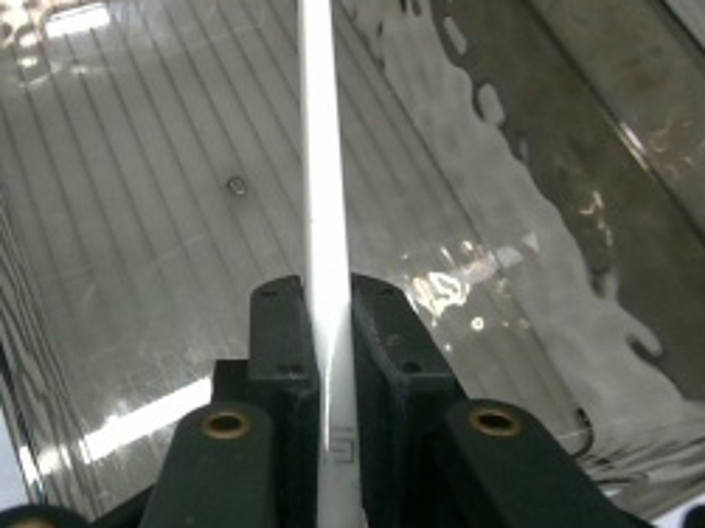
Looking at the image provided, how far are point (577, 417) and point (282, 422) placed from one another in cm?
15.5

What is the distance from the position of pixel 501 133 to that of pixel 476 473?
0.15 metres

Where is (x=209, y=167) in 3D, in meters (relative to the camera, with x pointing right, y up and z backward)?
(-0.051, 0.034, -0.213)

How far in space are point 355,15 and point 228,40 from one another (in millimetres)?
52

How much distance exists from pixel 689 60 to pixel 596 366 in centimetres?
8.9

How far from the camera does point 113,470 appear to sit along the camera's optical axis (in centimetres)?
16.7

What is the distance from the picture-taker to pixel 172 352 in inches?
7.25

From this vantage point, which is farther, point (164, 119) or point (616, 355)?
point (164, 119)

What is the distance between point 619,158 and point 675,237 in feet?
0.08

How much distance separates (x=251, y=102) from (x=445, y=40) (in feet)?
0.24

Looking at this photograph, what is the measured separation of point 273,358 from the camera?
0.08 m

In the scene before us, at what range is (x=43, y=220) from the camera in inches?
7.55

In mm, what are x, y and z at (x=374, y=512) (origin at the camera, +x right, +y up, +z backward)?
(3, -34, -83)

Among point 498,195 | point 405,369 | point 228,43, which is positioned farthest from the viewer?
point 228,43

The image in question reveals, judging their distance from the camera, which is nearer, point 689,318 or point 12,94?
point 689,318

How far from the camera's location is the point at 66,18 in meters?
0.23

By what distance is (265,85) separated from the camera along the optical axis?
232 mm

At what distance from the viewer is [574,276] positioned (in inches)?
7.49

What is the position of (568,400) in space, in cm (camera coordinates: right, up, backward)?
(7.0, -4.5, -20.9)

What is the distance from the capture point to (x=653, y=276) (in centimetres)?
16.5

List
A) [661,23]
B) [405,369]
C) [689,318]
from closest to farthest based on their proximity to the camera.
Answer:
[405,369] → [689,318] → [661,23]

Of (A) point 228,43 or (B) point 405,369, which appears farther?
(A) point 228,43

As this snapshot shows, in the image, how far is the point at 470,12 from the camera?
7.55 inches
